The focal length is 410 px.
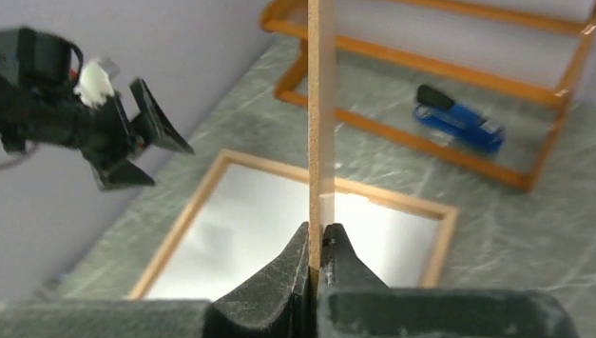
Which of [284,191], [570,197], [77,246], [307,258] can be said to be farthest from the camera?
[77,246]

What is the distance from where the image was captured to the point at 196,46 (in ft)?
2.70

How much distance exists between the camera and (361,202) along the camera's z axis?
648mm

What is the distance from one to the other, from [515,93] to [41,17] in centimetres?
65.2

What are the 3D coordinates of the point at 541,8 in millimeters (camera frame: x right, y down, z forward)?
(325, -215, 523)

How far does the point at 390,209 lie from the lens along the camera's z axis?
625mm

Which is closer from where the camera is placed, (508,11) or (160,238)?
(508,11)

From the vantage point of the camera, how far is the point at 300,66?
32.56 inches

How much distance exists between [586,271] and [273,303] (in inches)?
22.22

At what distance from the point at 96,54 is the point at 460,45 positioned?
1.905ft

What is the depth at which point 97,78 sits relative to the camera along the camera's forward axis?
0.57 m

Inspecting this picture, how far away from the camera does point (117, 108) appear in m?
0.56

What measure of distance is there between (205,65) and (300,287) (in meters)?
0.82

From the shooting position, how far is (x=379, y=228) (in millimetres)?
614

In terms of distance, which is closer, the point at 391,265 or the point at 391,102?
the point at 391,265

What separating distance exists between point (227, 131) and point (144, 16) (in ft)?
0.80

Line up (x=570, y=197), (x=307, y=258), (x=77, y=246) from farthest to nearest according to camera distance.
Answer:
(x=77, y=246) → (x=570, y=197) → (x=307, y=258)

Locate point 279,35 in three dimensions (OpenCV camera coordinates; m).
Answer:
(-0.038, -0.301, 0.952)

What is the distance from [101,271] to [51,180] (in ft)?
0.57

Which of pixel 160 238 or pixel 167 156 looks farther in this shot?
pixel 167 156

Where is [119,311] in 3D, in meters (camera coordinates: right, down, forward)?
(-0.014, 0.011, 0.034)

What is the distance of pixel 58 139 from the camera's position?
49.5 cm

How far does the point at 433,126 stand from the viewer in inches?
25.86
